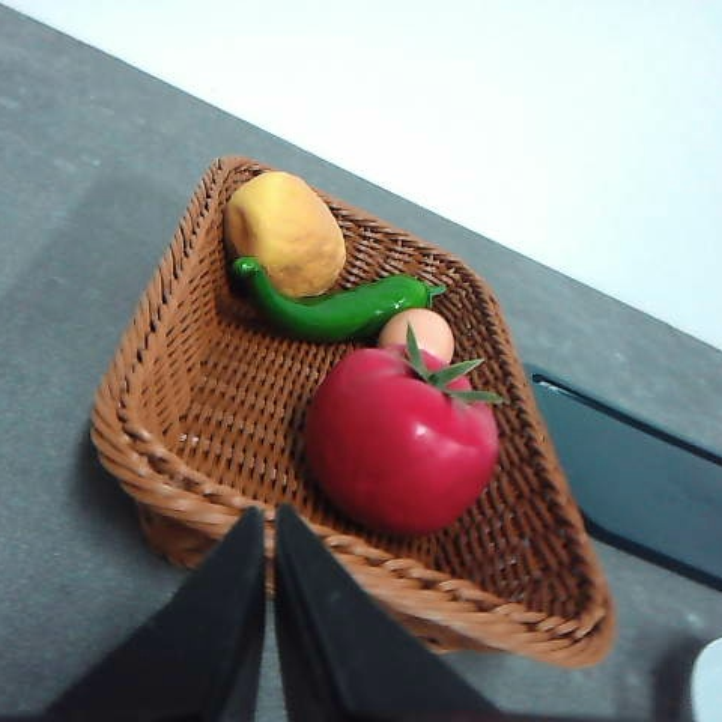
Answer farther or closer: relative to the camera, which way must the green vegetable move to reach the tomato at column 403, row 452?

closer

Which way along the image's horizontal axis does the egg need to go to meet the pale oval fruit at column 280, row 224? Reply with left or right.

left

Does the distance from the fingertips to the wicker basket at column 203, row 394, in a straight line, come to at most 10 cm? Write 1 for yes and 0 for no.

0

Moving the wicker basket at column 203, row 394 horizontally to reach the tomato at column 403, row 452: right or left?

right

